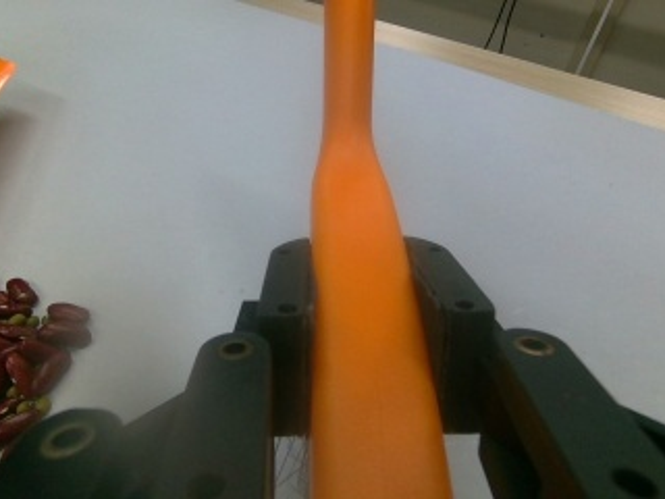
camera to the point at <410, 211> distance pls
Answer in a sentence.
Seen from the camera, the point at <410, 211> lies at a depth of 220 mm.
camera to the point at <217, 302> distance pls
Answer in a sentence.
Seen from the camera, the point at <217, 302> lies at a depth of 174 mm.
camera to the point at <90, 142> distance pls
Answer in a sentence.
Seen from the camera, the point at <90, 142> lies at a depth of 245 mm.
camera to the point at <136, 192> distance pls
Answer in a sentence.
Seen from the camera, the point at <136, 192> lies at a depth of 217 mm.
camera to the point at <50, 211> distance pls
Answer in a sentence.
Seen from the camera, the point at <50, 211> lies at a depth of 204 mm.
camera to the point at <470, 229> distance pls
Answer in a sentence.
Seen from the camera, the point at <470, 229> lies at a depth of 213 mm.
